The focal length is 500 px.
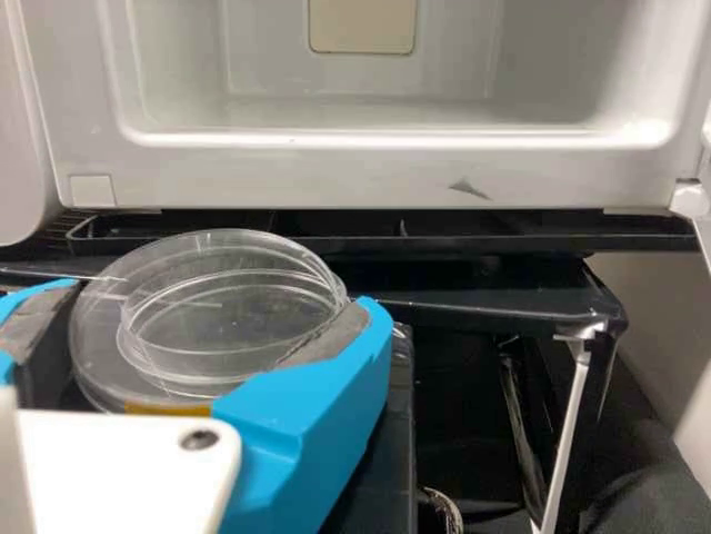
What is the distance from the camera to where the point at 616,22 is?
295 mm

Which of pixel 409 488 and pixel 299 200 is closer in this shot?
pixel 409 488

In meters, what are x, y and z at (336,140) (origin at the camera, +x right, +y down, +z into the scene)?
(-0.009, -0.061, 0.244)

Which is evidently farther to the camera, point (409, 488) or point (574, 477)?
point (574, 477)

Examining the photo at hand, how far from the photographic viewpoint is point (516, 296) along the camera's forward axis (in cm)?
25.8

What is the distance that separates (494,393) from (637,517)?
164 millimetres

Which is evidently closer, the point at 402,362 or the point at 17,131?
the point at 402,362

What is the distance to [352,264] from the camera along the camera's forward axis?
0.280m

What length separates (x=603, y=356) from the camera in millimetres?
242

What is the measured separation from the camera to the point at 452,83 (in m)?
0.499

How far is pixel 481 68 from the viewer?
492mm

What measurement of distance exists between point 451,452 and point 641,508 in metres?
0.127

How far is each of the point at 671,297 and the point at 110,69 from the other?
365mm

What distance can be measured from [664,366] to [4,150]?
437mm

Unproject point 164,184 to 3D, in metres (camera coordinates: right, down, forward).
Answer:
(-0.092, -0.040, 0.244)

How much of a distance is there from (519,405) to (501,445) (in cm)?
5.2

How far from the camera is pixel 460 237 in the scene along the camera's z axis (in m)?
0.252

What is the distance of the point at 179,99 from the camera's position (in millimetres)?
320

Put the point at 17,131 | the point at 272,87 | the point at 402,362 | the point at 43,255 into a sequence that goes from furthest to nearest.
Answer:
1. the point at 272,87
2. the point at 43,255
3. the point at 17,131
4. the point at 402,362

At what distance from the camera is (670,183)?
0.263m

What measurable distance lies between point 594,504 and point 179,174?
299 millimetres

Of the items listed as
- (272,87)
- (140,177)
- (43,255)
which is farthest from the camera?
(272,87)

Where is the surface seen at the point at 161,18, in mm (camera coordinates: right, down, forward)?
(-110, -141, 286)
